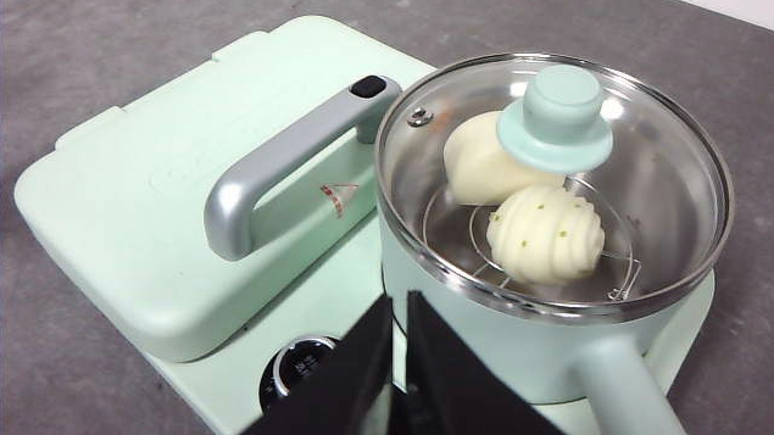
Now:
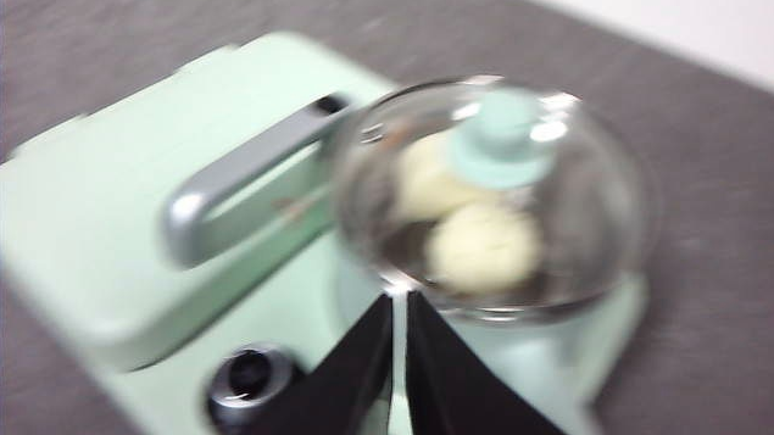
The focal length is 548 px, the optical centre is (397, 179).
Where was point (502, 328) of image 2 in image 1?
[574, 321]
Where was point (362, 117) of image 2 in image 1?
[406, 98]
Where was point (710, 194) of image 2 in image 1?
out of view
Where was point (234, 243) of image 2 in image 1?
[279, 233]
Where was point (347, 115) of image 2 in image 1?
[389, 96]
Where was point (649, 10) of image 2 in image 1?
out of view
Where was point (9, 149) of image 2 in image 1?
[49, 140]
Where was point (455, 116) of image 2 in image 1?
[506, 94]
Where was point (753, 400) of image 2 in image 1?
out of view
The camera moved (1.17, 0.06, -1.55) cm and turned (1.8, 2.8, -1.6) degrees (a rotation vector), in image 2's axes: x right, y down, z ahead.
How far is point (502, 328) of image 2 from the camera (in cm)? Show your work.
In image 1: (574, 321)
Lens distortion: small
With the camera's turn undone = (574, 321) rotated by (-1.8, -2.8, 1.6) degrees = (542, 342)
Shift in x = 542 − 502 = 40 px
Pixels from centre = 542 − 397 = 145 px
Depth = (focal length × move right − pixels from centre × move ahead) ÷ shift = (548 × 1.17 − 145 × (-1.55)) ÷ 40 = (641.16 − (-224.75)) ÷ 40 = 865.91 ÷ 40 = 21.6 cm
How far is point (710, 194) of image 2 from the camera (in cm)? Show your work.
In image 1: out of view, so can't triangulate
Depth by eye ≈ 47.8 cm
